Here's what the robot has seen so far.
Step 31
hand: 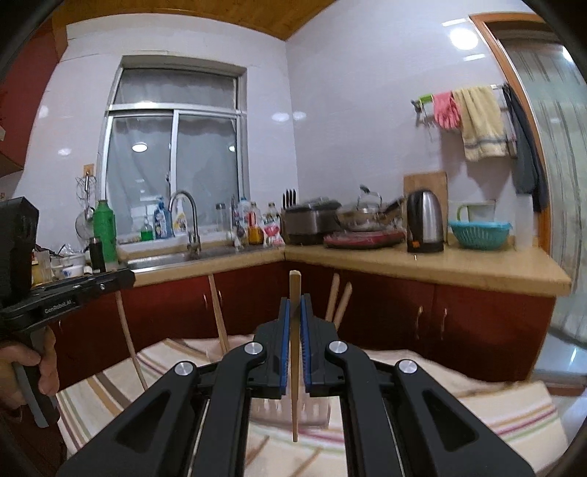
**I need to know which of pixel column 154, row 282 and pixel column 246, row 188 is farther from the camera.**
pixel column 246, row 188

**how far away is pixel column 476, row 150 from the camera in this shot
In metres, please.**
0.687 metres or so.

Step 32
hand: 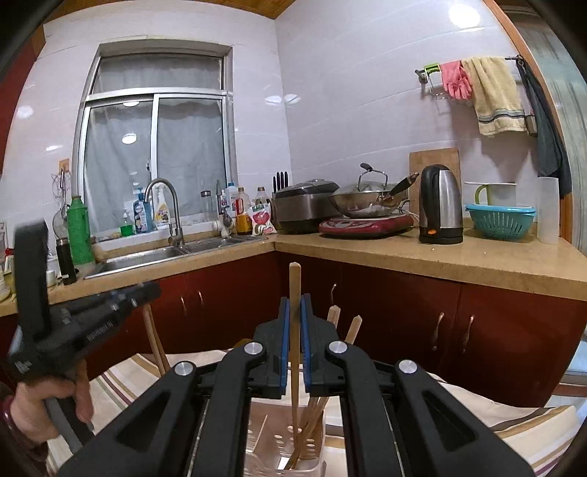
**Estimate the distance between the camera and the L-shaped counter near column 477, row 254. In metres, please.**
The L-shaped counter near column 477, row 254 sits about 0.414 metres away.

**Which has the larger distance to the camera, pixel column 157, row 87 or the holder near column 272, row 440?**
I think pixel column 157, row 87.

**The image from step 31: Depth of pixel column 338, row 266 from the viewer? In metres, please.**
Close to 0.809 metres.

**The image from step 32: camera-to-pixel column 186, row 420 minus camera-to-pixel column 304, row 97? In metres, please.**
Looks like -1.338 metres.

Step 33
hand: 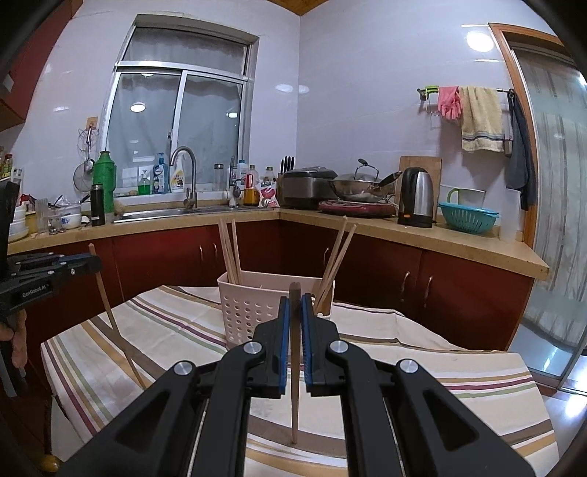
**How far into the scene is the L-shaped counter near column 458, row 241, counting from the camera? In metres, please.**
Approximately 0.528 metres.

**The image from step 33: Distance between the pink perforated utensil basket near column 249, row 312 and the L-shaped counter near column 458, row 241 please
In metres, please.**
0.589 metres

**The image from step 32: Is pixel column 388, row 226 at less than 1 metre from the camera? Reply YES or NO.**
YES

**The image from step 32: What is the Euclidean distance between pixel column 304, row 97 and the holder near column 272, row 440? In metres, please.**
Roughly 1.790 metres in a straight line.

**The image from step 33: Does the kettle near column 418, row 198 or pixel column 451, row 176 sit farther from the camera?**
Pixel column 451, row 176 is further away.

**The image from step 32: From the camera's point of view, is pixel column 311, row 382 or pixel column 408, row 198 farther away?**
Pixel column 408, row 198 is the farther one.

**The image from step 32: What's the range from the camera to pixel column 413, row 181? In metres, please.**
The camera is 0.571 metres from pixel column 413, row 181.

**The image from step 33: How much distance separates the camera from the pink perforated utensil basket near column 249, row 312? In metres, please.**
Depth: 0.345 metres.

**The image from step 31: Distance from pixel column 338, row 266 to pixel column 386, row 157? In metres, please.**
About 0.791 metres, straight-line.

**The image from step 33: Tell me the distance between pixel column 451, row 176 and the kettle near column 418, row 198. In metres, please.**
Looks like 0.438 metres.

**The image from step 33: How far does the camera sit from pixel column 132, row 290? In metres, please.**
Roughly 0.718 metres from the viewpoint.

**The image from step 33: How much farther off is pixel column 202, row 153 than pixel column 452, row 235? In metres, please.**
I'd say 0.835 metres.

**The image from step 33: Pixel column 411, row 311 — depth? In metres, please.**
Roughly 0.642 metres from the viewpoint.

